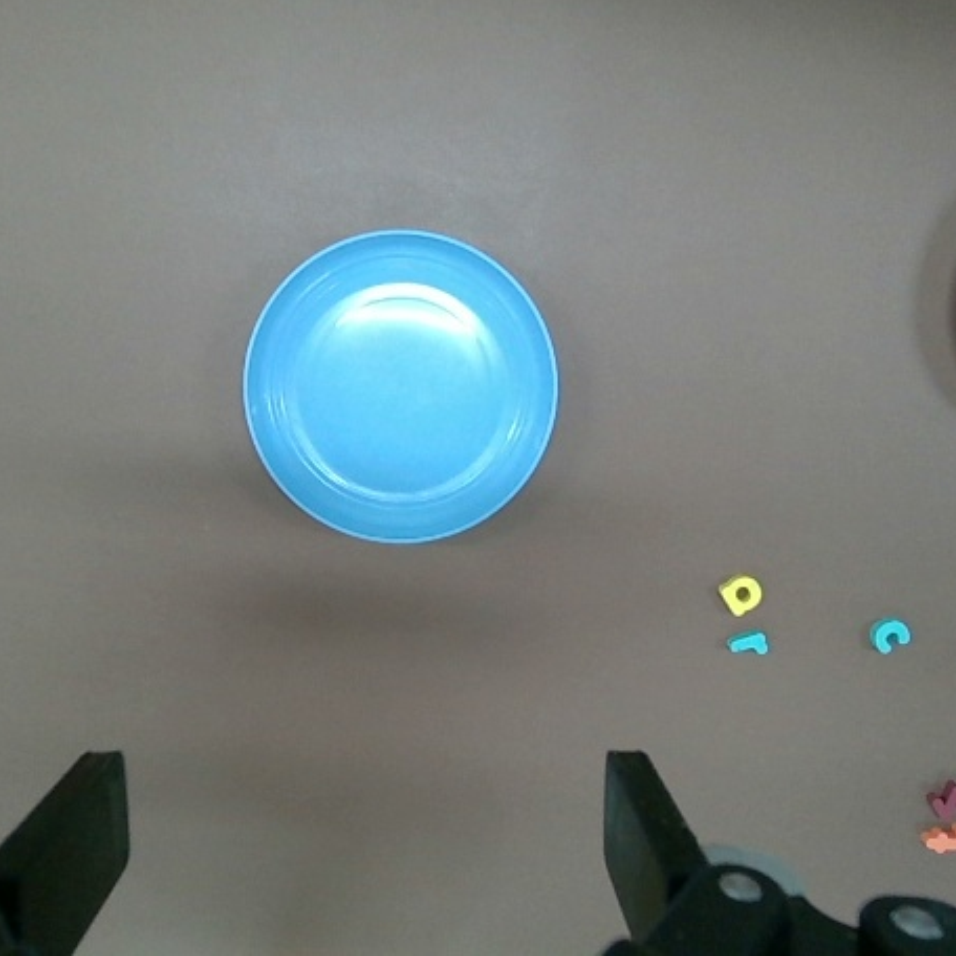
vertical gripper-frame offset to the blue plate at [401, 388]?

0.077m up

how far forward along the tool axis is the blue plate at [401, 388] relative to the finger tips

~0.374m

